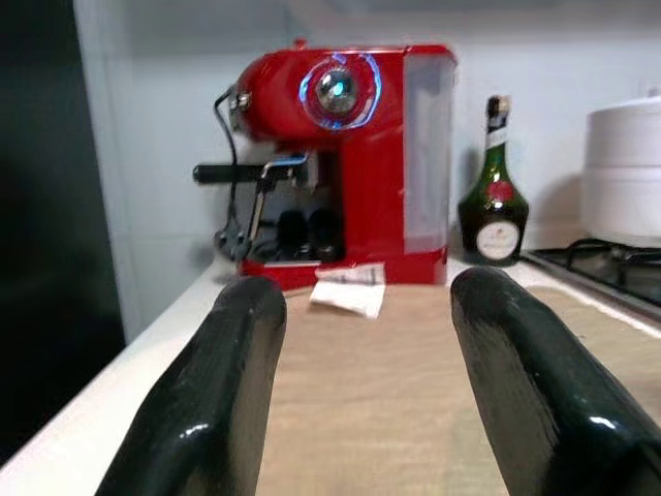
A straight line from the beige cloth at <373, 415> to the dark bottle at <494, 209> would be forty centimetres long.
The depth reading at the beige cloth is twenty-five centimetres.
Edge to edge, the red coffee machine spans twenty-nine centimetres.
